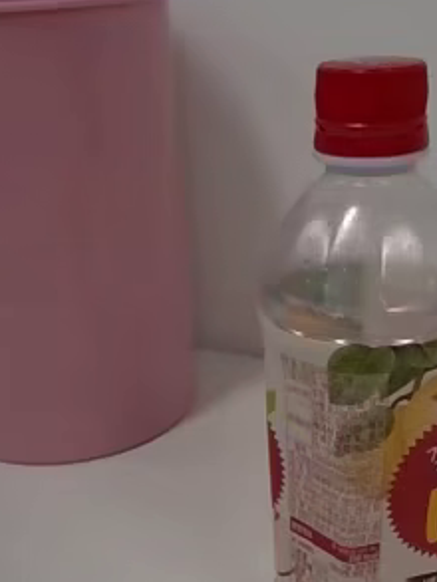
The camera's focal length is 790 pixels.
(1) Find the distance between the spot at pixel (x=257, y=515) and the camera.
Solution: Approximately 36.1 centimeters.
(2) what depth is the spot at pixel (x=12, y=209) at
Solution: Looks like 36.4 centimeters.
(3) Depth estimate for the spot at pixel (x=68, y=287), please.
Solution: That's 38.3 centimeters.
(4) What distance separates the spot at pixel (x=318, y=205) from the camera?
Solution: About 22.7 centimeters from the camera.
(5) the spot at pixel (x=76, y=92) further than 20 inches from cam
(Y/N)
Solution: N
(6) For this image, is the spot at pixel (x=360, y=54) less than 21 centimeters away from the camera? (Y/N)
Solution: N
